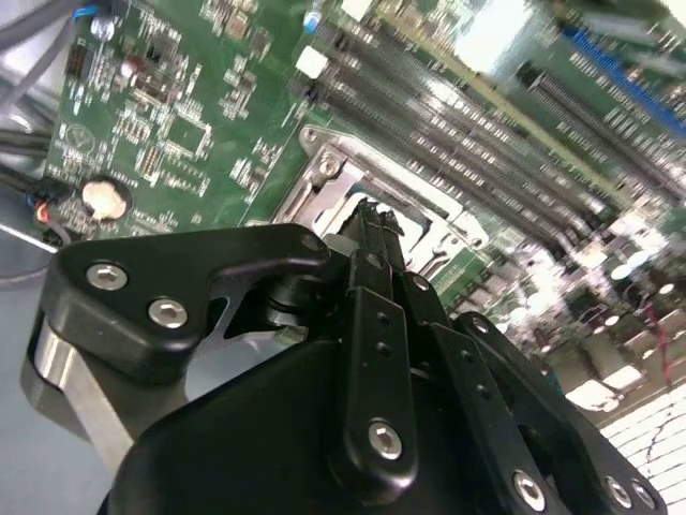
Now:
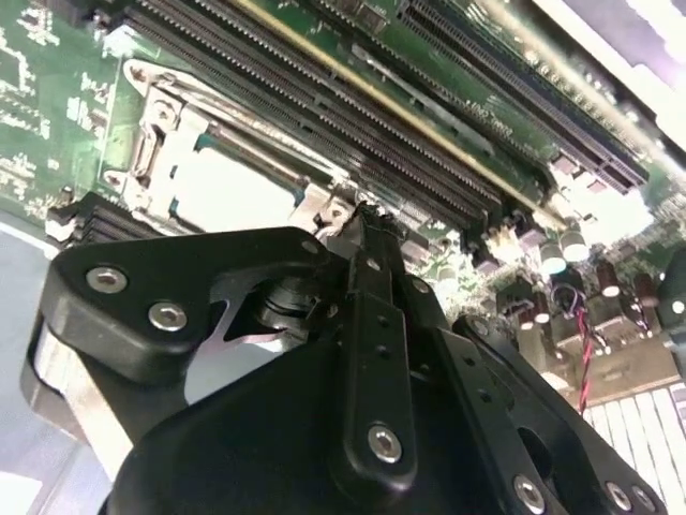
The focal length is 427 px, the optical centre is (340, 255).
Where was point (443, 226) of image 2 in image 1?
[532, 248]
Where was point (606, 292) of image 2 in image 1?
[662, 290]
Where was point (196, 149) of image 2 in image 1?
[347, 196]
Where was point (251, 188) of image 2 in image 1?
hidden
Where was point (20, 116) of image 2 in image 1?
[184, 178]
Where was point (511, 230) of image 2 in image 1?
[597, 241]
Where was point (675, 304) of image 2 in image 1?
out of view
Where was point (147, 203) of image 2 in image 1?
hidden
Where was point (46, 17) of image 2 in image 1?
[245, 97]
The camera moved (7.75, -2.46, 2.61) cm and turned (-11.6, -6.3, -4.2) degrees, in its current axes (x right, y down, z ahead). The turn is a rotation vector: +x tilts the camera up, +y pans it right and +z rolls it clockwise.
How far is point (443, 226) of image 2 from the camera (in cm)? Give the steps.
Match in image 1: (532, 248)
Lens distortion: small
With the camera's turn undone = (532, 248) rotated by (11.6, 6.3, 4.2) degrees = (600, 174)
Disparity in x = 600 - 443 = 157 px
Pixels from centre = 600 - 340 = 260 px
Depth = (focal length · move right - pixels from centre · move ahead) / disparity = (427 · 7.75 - 260 · 2.61) / 157 = (3309.25 - 678.6) / 157 = 2630.65 / 157 = 16.8 cm
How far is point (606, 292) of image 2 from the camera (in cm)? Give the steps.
Match in image 1: (662, 290)
Lens distortion: small
With the camera's turn undone = (662, 290) rotated by (11.6, 6.3, 4.2) degrees = (741, 230)
Disparity in x = 741 - 606 = 135 px
Pixels from centre = 741 - 340 = 401 px
Depth = (focal length · move right - pixels from centre · move ahead) / disparity = (427 · 7.75 - 401 · 2.61) / 135 = (3309.25 - 1046.61) / 135 = 2262.64 / 135 = 16.8 cm
